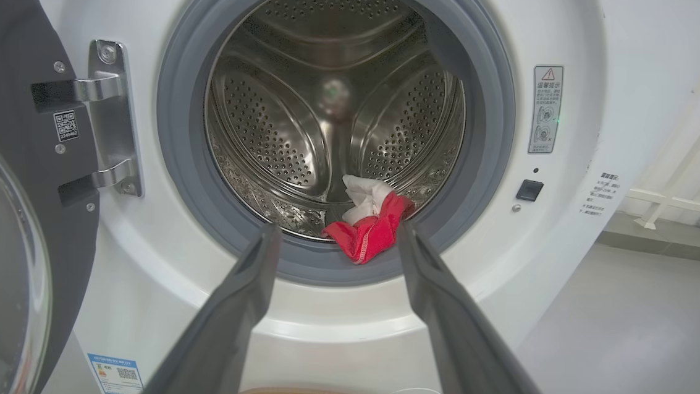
[request] Pick the farther one: the spot at pixel [209, 220] or the spot at pixel [281, 365].
[reply] spot at pixel [281, 365]
[request] Check if the spot at pixel [649, 52] is closer to camera than the spot at pixel [516, 279]. Reply YES or NO.
[reply] YES
[request] Could you check which is nearer to the camera, the spot at pixel [650, 230] or the spot at pixel [618, 138]?
[reply] spot at pixel [618, 138]
